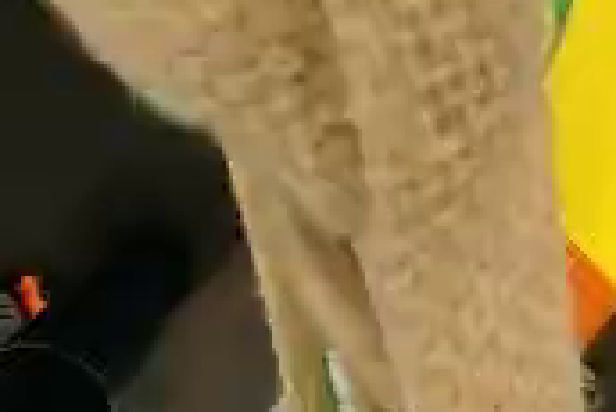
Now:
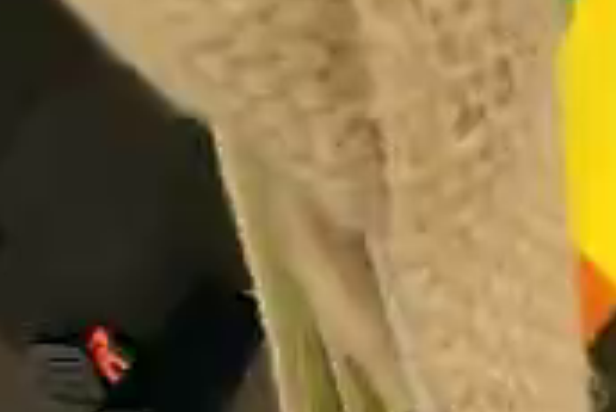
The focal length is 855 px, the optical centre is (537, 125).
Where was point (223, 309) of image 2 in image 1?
[150, 253]
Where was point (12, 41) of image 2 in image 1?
out of view
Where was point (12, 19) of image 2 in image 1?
out of view
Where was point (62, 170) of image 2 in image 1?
out of view
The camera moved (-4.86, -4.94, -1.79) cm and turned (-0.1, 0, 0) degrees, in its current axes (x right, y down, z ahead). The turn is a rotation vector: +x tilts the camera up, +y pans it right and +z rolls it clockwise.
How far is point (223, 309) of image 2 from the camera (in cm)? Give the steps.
In image 1: (150, 253)
Lens distortion: small
Without the rotation = (150, 253) rotated by (0.1, 0, 0) degrees = (150, 251)
Disparity in x = 150 − 223 = -73 px
Pixels from centre = 150 − 537 = -387 px
Depth = (focal length × move right − pixels from centre × move ahead) ÷ disparity = (855 × (-4.86) − (-387) × (-1.79)) ÷ (-73) = (-4155.3 − 692.73) ÷ (-73) = -4848.03 ÷ (-73) = 66.4 cm
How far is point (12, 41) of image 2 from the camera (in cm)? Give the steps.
In image 1: out of view, so can't triangulate
Estimated depth ≈ 62.7 cm
